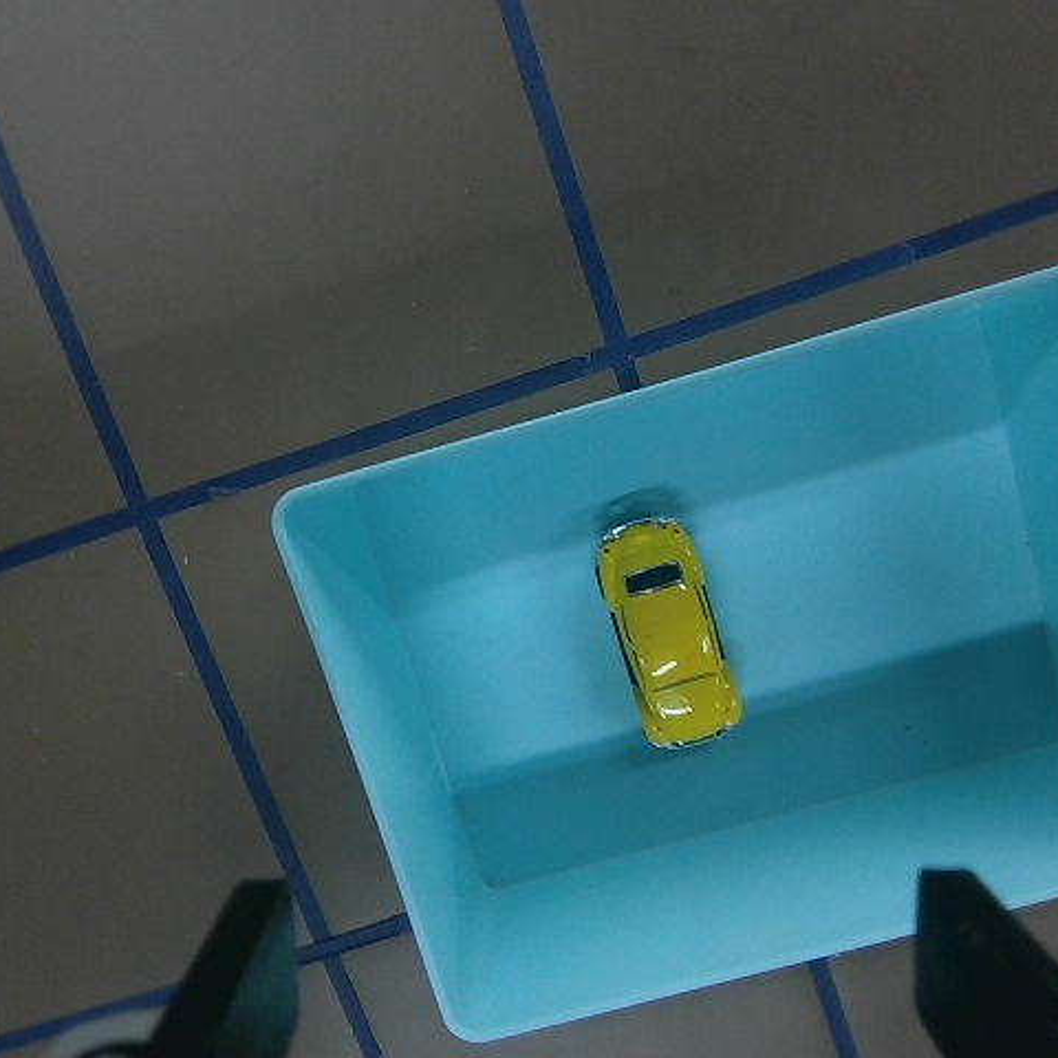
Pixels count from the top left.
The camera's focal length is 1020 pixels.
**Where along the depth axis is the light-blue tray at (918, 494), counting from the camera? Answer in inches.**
18.7 in

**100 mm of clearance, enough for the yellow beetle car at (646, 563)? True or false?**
true

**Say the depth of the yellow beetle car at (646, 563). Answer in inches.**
18.0 in

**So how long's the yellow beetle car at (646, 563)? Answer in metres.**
0.109 m

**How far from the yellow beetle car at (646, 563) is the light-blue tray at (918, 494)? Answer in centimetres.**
13.4 cm

